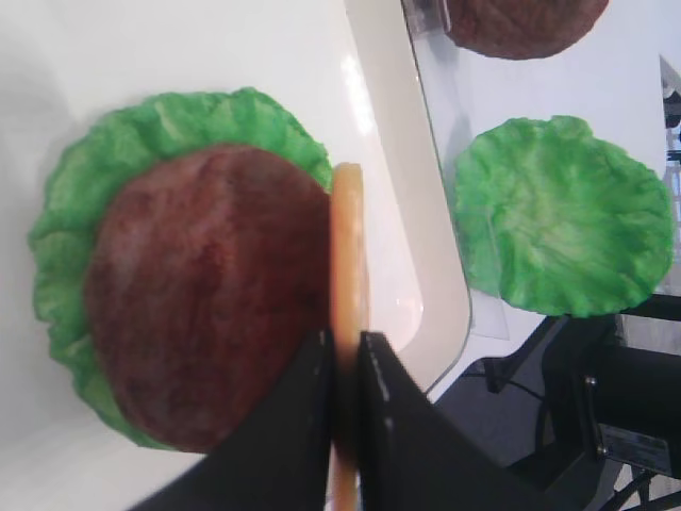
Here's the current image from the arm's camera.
Q1. Say the depth of the spot at pixel [149, 145]. No need to be exact.
A1. That's 15 cm.

Q2. The spot at pixel [118, 496] is how far from the camera? No need to be exact.
A2. It's 17 cm away.

Q3. What's the distance from my viewpoint to the spot at pixel [105, 230]? No need to be exact.
A3. The depth is 13 cm.

Q4. Farther one, the spot at pixel [418, 402] or the spot at pixel [421, 323]?
A4. My answer is the spot at pixel [421, 323].

Q5. Check whether the distance from the camera to the spot at pixel [385, 301] is below 47 cm. Write 1 for yes and 0 for no.
A5. 1

Q6. For this image, determine the depth of the spot at pixel [469, 35]. No need to be exact.
A6. About 26 cm.

